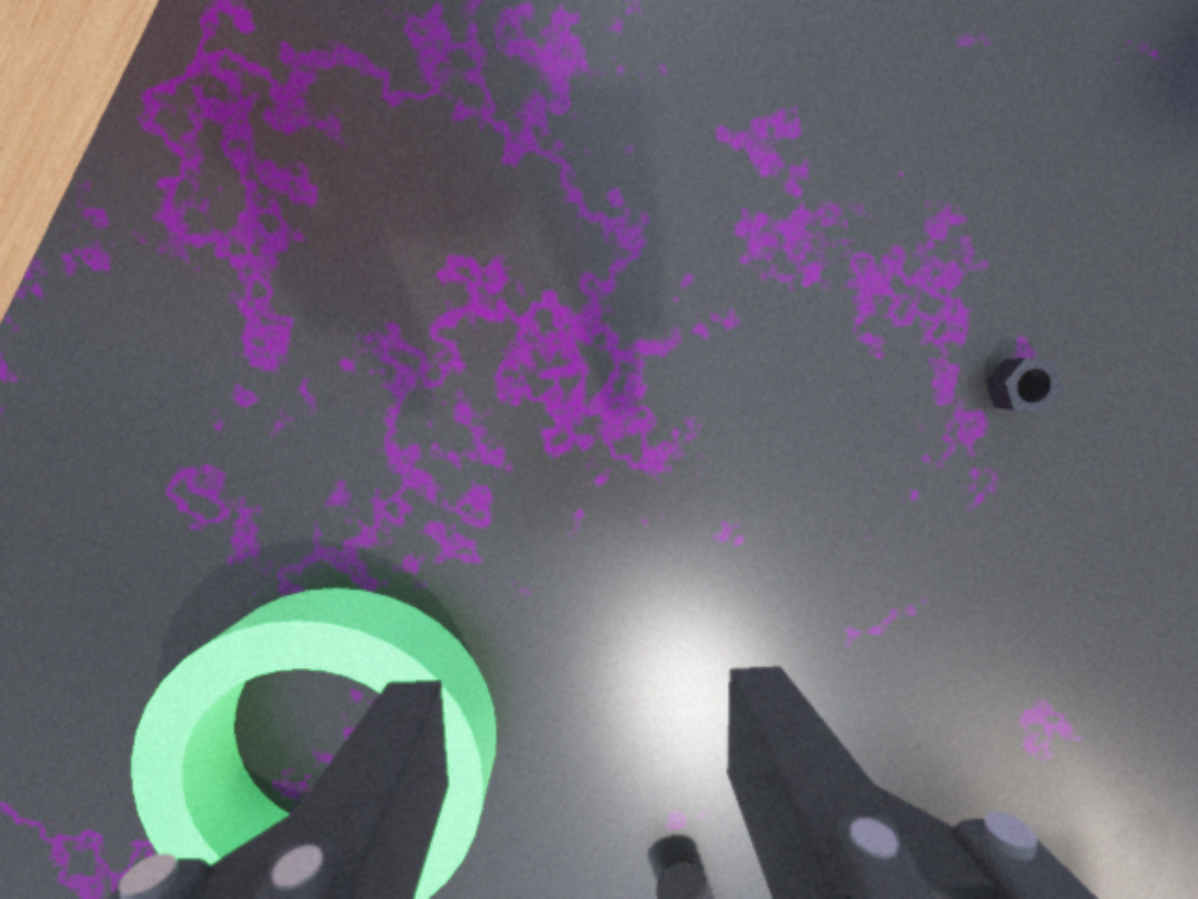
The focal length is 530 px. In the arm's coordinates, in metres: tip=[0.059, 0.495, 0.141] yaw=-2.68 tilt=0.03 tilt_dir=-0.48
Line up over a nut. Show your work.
Nut: pixel (1036, 390)
Going straight down, the gripper lands at: (588, 564)
Gap right in the image ≈ 0.145 m
Gap up in the image ≈ 0.055 m
Image right, in the arm's axes = (cos(yaw), sin(yaw)) = (cos(-2.68), sin(-2.68)) = (-0.895, -0.445)
Image up, in the arm's axes = (-sin(yaw), cos(yaw)) = (0.445, -0.895)
Move = gap right × image right + gap up × image up = 0.145 × (-0.895, -0.445) + 0.055 × (0.445, -0.895) = (-0.105, -0.114) m
Target = tip + move = (0.059, 0.495) + (-0.105, -0.114) = (-0.046, 0.381) m
Length of the move = √((-0.105)² + (-0.114)²) = 0.155 m
Lined up to begin with (within 0.02 m)? 0.155 ≥ 0.02, so no
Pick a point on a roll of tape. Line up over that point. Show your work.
Roll of tape: pixel (319, 632)
Going straight down, the gripper lands at: (588, 564)
Gap right in the image ≈ -0.079 m
Gap up in the image ≈ -0.009 m
Image right, in the arm's axes = (cos(yaw), sin(yaw)) = (cos(-2.68), sin(-2.68)) = (-0.895, -0.445)
Image up, in the arm's axes = (-sin(yaw), cos(yaw)) = (0.445, -0.895)
Move = gap right × image right + gap up × image up = -0.079 × (-0.895, -0.445) + (-0.009) × (0.445, -0.895) = (0.067, 0.043) m
Target = tip + move = (0.059, 0.495) + (0.067, 0.043) = (0.126, 0.538) m
Length of the move = √(0.067² + 0.043²) = 0.080 m
Lined up to begin with (within 0.02 m)? 0.080 ≥ 0.02, so no
